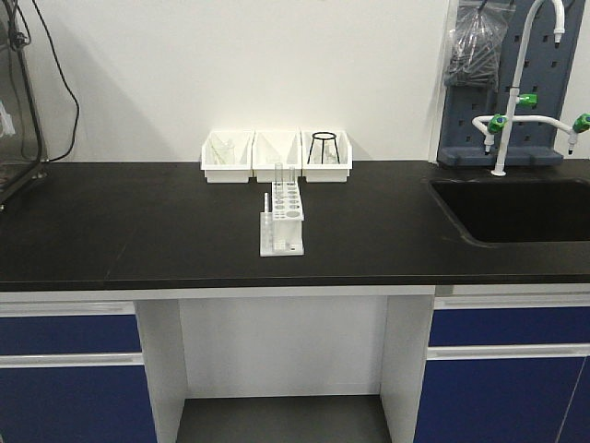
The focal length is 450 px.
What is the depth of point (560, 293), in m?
1.02
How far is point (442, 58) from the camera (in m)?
1.49
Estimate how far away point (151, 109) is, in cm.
155.7
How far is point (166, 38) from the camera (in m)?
1.47
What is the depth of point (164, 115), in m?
1.56
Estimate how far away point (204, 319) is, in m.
1.45
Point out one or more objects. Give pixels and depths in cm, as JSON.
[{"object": "white test tube rack", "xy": [281, 229], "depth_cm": 105.3}, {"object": "grey pegboard drying rack", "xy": [547, 65], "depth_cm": 146.2}, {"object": "black power cable", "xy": [41, 19], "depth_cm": 141.1}, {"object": "black metal tripod stand", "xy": [319, 136], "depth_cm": 157.3}, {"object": "plastic bag of pegs", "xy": [477, 29], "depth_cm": 143.8}, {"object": "white gooseneck lab faucet", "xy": [493, 123], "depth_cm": 124.8}]
